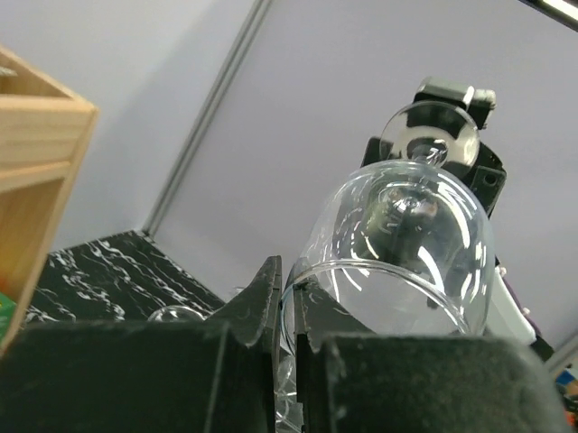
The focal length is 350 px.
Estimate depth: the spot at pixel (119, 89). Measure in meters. 0.660 m
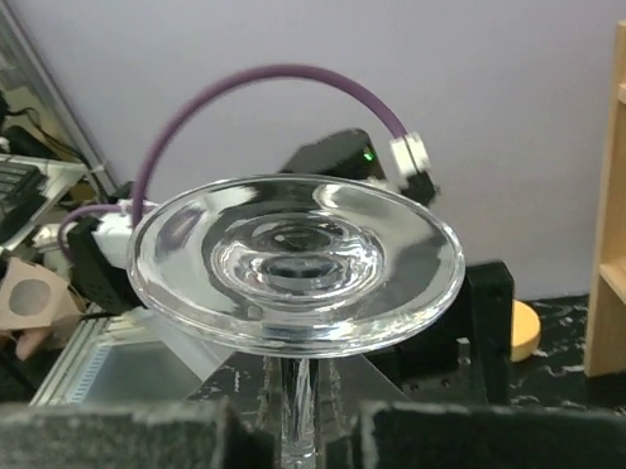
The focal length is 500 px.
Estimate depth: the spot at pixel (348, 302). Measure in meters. 0.096 m
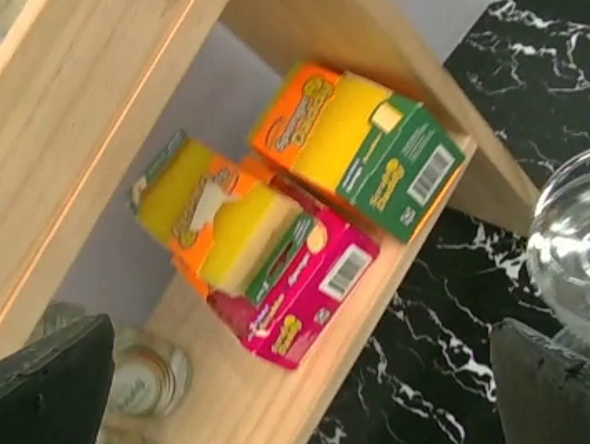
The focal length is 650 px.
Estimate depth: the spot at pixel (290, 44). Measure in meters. 0.460 m
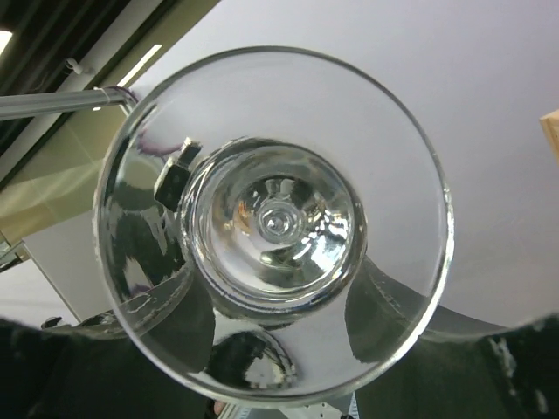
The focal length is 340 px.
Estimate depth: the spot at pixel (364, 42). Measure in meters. 0.618 m
